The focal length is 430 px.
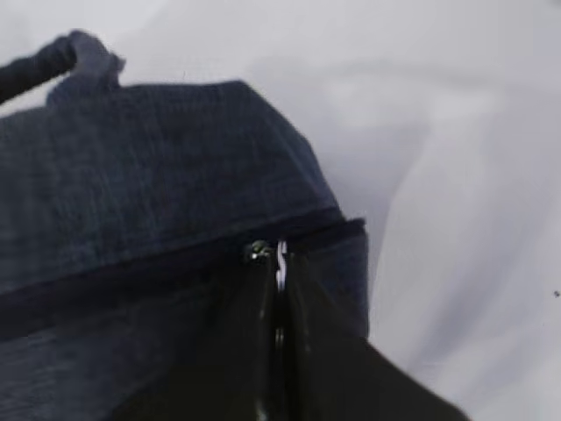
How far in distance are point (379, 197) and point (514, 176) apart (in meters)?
0.092

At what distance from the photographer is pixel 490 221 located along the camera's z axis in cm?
29.2

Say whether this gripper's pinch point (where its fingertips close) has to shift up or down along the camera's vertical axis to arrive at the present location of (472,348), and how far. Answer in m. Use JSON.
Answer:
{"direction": "down", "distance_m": 0.074}

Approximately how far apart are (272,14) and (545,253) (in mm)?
258

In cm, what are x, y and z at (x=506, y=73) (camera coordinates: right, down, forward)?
(15.9, -8.6, 30.8)

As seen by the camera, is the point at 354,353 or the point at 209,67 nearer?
the point at 354,353

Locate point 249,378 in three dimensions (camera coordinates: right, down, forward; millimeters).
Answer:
(-5, 28, 65)

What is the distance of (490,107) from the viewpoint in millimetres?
305

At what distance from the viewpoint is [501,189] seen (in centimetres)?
29.5

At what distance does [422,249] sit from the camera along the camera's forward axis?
0.963 feet

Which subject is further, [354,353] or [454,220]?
[454,220]

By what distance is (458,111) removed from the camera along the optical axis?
0.307 m

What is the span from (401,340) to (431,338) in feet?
0.065

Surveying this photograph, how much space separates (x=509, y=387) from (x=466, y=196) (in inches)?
4.89

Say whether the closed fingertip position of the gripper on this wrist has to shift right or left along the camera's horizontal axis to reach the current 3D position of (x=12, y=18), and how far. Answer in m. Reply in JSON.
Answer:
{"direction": "left", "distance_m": 0.218}

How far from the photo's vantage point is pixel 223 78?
328 millimetres

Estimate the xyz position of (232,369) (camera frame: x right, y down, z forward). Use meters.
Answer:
(-0.008, 0.028, 0.068)

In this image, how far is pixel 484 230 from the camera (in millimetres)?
291

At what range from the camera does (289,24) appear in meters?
0.331

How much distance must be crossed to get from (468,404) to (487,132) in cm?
18.0

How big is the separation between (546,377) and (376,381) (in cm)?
27.2

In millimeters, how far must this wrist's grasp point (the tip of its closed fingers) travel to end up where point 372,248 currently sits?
187

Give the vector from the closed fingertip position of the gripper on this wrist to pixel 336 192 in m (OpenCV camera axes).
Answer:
(0.039, -0.027, 0.185)

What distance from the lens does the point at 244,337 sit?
78 millimetres
